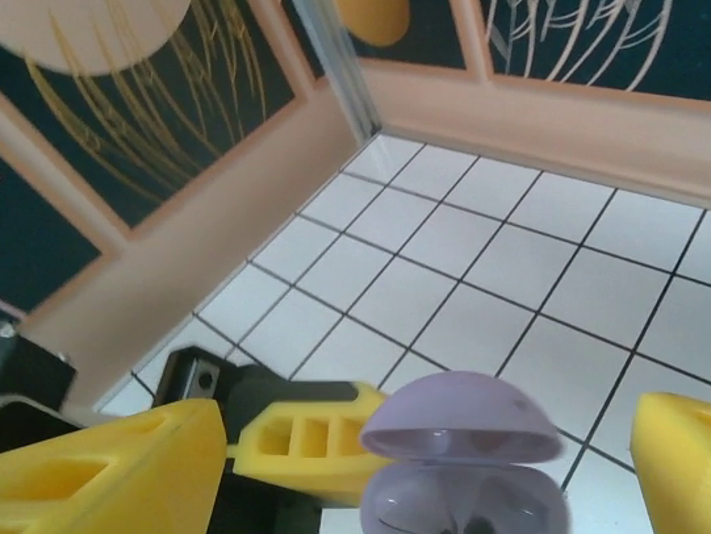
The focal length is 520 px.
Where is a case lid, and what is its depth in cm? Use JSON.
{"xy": [455, 416], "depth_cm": 11.5}
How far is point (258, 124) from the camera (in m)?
0.767
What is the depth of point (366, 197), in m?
0.757
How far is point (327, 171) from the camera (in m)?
0.834
